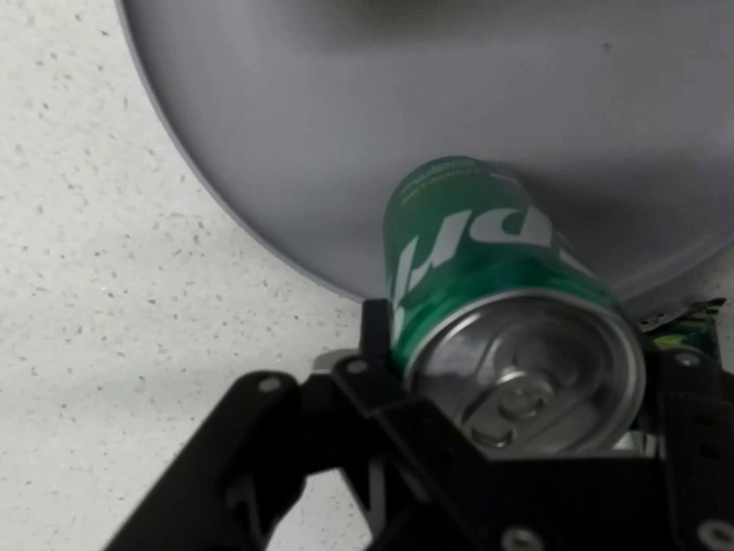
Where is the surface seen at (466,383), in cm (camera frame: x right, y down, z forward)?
(2.3, 2.5, 13.1)

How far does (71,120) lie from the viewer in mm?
216

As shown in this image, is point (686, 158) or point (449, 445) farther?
point (686, 158)

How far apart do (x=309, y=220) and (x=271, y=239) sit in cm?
1.6

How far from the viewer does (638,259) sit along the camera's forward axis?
0.746 feet

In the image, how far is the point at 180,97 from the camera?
7.88 inches

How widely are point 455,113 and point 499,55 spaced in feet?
0.08

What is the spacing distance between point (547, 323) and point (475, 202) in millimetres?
49

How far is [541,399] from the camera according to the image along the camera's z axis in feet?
0.43

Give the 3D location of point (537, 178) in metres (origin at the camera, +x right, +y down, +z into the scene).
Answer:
(0.068, -0.039, 0.220)

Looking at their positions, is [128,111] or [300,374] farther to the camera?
[300,374]

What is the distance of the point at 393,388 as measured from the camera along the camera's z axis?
11.2cm

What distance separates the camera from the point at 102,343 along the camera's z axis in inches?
10.16

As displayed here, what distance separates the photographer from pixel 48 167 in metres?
0.22

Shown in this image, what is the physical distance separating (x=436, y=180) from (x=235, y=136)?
0.258 ft

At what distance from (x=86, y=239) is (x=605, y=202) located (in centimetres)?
21.5

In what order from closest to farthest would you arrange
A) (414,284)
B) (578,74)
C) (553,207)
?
(414,284), (578,74), (553,207)

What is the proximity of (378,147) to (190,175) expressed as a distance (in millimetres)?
76

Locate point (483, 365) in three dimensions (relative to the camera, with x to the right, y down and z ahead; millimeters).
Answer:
(27, 21, 129)

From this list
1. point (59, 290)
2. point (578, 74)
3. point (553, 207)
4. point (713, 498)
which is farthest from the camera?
point (59, 290)

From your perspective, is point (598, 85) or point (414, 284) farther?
point (598, 85)

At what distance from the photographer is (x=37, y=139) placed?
0.22 metres

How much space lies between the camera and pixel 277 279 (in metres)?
0.24
